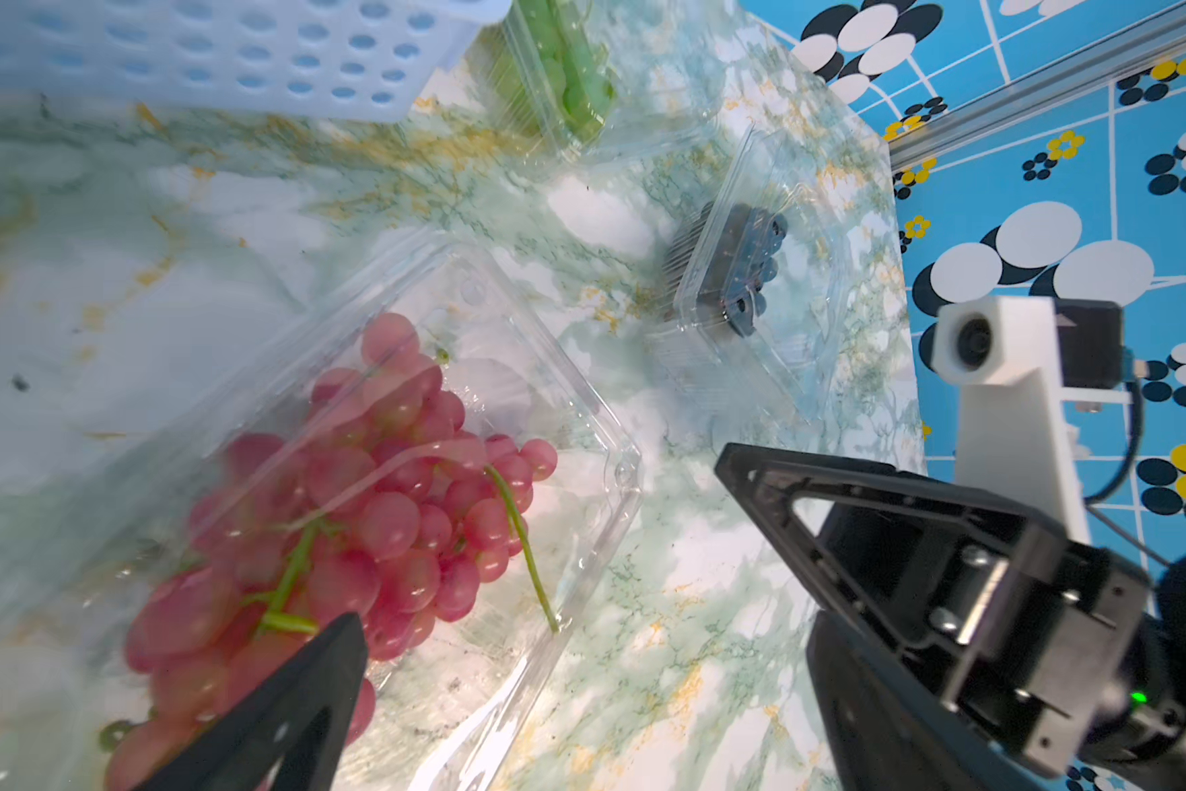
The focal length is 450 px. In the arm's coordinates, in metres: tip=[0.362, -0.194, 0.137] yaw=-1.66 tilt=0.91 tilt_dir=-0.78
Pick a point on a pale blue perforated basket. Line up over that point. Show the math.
Pale blue perforated basket: at (294, 57)
Going straight down, the gripper lands at: (435, 573)
Gap right in the picture ≈ -0.057 m
Gap up in the picture ≈ 0.162 m
Picture right, in the arm's axes = (cos(yaw), sin(yaw)) = (cos(-1.66), sin(-1.66)) = (-0.089, -0.996)
Picture up, in the arm's axes = (-sin(yaw), cos(yaw)) = (0.996, -0.089)
Move = gap right * picture right + gap up * picture up = -0.057 * (-0.089, -0.996) + 0.162 * (0.996, -0.089) = (0.166, 0.042) m
New position = tip + move = (0.362, -0.194) + (0.166, 0.042) = (0.528, -0.152) m
Length of the move = sqrt(0.166^2 + 0.042^2) = 0.171 m
Lined up before the move (within 0.02 m)? 0.171 >= 0.02, so no
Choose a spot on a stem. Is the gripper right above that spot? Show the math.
Stem: at (500, 483)
Going straight down, the gripper lands at: (435, 573)
Gap right in the picture ≈ 0.029 m
Gap up in the picture ≈ 0.028 m
Picture right, in the arm's axes = (cos(yaw), sin(yaw)) = (cos(-1.66), sin(-1.66)) = (-0.089, -0.996)
Picture up, in the arm's axes = (-sin(yaw), cos(yaw)) = (0.996, -0.089)
Move = gap right * picture right + gap up * picture up = 0.029 * (-0.089, -0.996) + 0.028 * (0.996, -0.089) = (0.025, -0.031) m
New position = tip + move = (0.362, -0.194) + (0.025, -0.031) = (0.387, -0.225) m
Length of the move = sqrt(0.025^2 + (-0.031)^2) = 0.040 m
Lined up (within 0.02 m)? 0.040 >= 0.02, so no
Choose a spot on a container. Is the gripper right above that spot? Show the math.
Container: at (177, 511)
Going straight down, the gripper lands at: (435, 573)
Gap right in the picture ≈ -0.071 m
Gap up in the picture ≈ 0.020 m
Picture right, in the arm's axes = (cos(yaw), sin(yaw)) = (cos(-1.66), sin(-1.66)) = (-0.089, -0.996)
Picture up, in the arm's axes = (-sin(yaw), cos(yaw)) = (0.996, -0.089)
Move = gap right * picture right + gap up * picture up = -0.071 * (-0.089, -0.996) + 0.020 * (0.996, -0.089) = (0.026, 0.069) m
New position = tip + move = (0.362, -0.194) + (0.026, 0.069) = (0.388, -0.125) m
Length of the move = sqrt(0.026^2 + 0.069^2) = 0.074 m
Lined up (within 0.02 m)? 0.074 >= 0.02, so no
